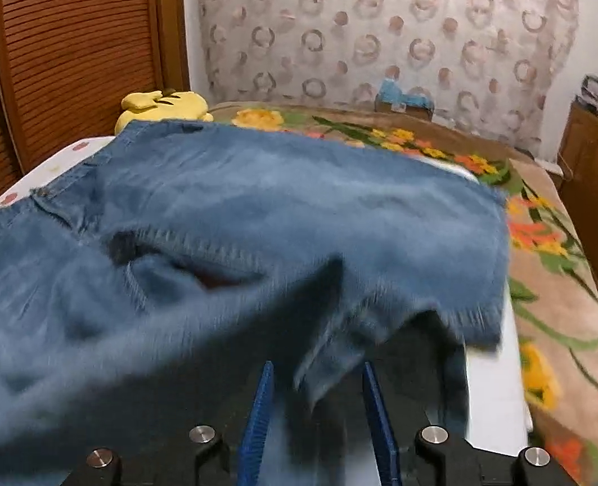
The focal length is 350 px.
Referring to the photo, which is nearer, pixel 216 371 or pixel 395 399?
pixel 395 399

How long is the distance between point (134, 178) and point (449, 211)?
0.32 meters

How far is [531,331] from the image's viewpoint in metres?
0.51

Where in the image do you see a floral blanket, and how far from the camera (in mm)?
[545, 257], 688 mm

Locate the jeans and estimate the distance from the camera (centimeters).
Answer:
(208, 235), 26.2 centimeters

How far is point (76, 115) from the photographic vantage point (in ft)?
3.11

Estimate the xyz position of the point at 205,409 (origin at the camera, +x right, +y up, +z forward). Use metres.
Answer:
(-0.046, -0.079, 0.151)

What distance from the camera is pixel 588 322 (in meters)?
0.52

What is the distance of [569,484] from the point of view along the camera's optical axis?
0.146 feet

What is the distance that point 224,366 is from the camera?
16.0 cm

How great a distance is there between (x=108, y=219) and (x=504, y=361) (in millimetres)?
348

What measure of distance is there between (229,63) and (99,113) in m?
1.32

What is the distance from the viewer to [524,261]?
2.201 feet

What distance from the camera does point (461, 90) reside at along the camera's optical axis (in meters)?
1.75

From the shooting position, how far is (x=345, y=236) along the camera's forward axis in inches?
10.64

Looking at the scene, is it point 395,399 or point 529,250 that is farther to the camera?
point 529,250

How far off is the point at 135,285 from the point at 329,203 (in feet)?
0.57

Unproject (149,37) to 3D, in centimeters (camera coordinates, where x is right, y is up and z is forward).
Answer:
(-60.6, 85.0, 116.3)

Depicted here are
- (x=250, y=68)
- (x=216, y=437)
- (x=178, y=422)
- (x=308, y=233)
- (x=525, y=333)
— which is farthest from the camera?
(x=250, y=68)
